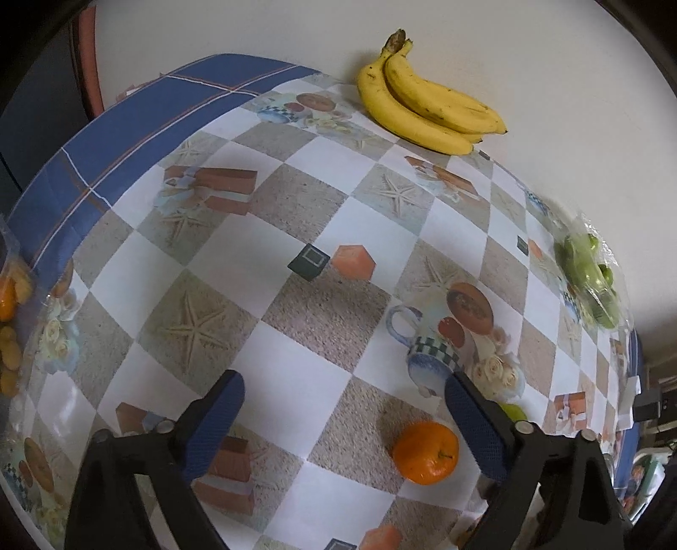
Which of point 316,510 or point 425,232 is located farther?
point 425,232

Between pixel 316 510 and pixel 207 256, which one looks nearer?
pixel 316 510

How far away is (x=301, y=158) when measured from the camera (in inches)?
8.17

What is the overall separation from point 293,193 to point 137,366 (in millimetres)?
170

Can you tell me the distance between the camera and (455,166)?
0.880 ft

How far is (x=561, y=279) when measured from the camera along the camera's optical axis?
251 mm

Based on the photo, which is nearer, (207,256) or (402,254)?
(207,256)

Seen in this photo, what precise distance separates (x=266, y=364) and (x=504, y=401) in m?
0.185

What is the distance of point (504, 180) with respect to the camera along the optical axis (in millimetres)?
296

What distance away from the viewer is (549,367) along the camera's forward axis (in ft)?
0.642

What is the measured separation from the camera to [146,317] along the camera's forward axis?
0.133 m

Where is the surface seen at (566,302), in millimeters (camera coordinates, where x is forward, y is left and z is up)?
(237, -282, -6)

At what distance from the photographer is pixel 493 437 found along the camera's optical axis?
0.068m

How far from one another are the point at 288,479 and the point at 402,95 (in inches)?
14.60

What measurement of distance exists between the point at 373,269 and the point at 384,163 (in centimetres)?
12.5

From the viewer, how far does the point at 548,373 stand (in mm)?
193

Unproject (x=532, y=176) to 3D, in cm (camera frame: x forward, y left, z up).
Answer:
(29.7, -30.1, 19.3)

